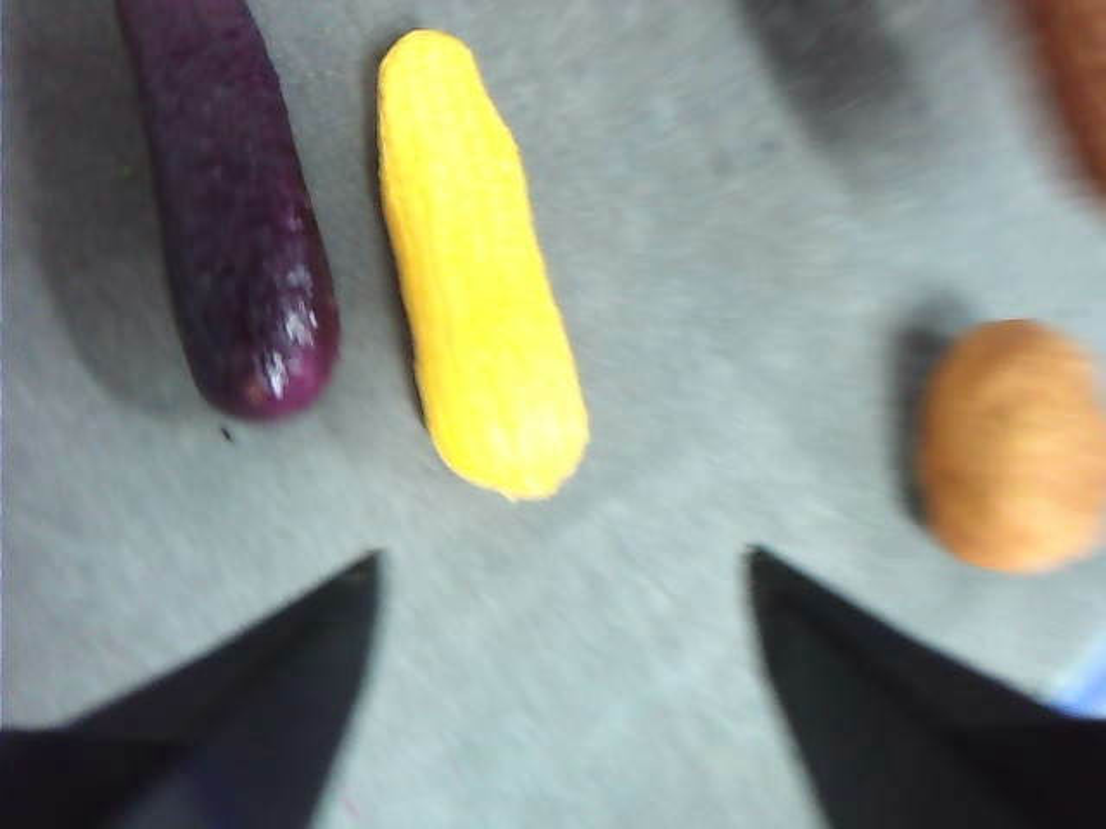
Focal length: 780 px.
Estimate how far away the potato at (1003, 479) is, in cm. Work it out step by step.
Physical span ≈ 9.2 cm
Endpoints: (1003, 320), (1003, 570)
Apparent span = 570 − 320 = 250 px
Depth = focal length × physical span / apparent span = 780 × 9.2 / 250 = 28.7 cm
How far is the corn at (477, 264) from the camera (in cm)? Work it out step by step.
Physical span ≈ 4.2 cm
Endpoints: (400, 283), (540, 249)
Apparent span = √((540 − 400)² + (283 − 249)²) = 144 px
Depth = focal length × physical span / apparent span = 780 × 4.2 / 144 = 22.8 cm
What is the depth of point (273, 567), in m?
0.227
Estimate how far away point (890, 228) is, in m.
0.322
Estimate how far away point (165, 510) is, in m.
0.218
